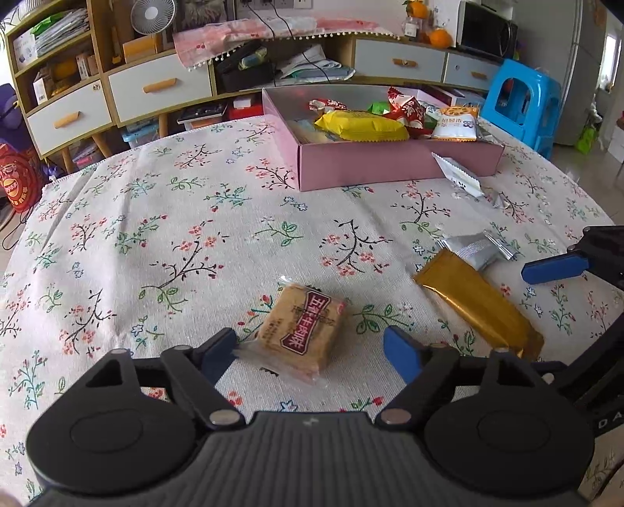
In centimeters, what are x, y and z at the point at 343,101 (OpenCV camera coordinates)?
(4.9, -23.5, 36.8)

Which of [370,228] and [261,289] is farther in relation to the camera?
[370,228]

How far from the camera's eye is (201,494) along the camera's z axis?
3.6 cm

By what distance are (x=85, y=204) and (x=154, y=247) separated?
0.15 meters

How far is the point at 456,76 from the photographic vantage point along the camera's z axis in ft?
3.42

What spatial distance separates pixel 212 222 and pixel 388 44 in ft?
3.74

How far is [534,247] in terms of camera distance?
21.0cm

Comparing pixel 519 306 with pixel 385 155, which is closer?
pixel 519 306

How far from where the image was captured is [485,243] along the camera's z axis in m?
0.20

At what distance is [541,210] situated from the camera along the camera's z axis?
0.822ft

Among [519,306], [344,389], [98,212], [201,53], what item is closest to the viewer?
[344,389]

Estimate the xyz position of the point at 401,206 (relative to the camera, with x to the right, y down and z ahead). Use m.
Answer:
(0.080, -0.051, 0.240)

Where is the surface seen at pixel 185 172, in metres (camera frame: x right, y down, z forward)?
(-0.130, -0.097, 0.273)

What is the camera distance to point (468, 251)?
0.19 meters

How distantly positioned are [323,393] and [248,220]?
139mm

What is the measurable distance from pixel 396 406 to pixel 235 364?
104 mm

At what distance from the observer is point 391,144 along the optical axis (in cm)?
22.9

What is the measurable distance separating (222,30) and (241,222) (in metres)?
0.96

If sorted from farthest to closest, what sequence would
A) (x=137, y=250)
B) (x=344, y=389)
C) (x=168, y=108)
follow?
1. (x=168, y=108)
2. (x=137, y=250)
3. (x=344, y=389)

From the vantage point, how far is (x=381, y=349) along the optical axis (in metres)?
0.15

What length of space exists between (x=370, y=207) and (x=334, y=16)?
113.9 cm

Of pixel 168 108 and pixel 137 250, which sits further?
pixel 168 108

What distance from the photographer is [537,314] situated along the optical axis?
0.539 ft
